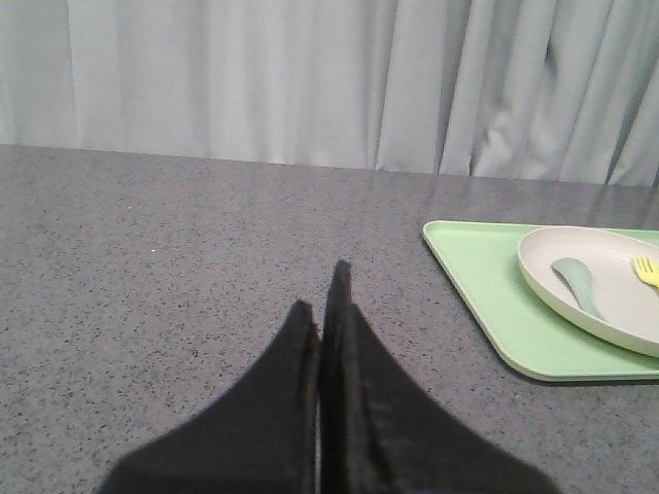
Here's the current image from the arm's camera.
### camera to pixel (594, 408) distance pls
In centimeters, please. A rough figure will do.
39

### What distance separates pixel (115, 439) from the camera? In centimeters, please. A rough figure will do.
31

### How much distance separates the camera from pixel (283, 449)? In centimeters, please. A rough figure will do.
6

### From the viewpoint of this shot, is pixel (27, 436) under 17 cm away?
No.

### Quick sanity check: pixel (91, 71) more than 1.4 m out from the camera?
No.

